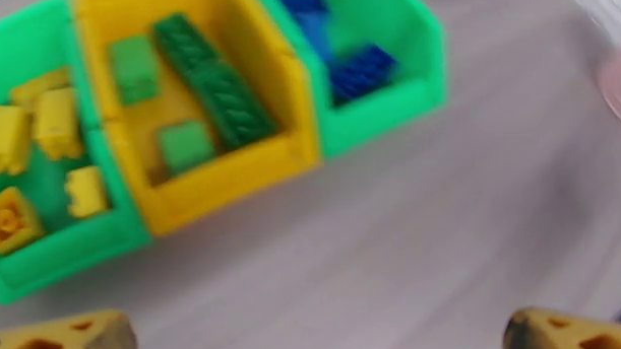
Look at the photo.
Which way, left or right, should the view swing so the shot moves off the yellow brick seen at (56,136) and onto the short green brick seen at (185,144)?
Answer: right
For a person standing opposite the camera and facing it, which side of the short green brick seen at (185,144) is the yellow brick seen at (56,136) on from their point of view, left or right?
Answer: right
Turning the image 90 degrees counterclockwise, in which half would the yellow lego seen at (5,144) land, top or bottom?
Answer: bottom
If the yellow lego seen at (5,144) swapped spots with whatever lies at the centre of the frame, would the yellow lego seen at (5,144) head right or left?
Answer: right
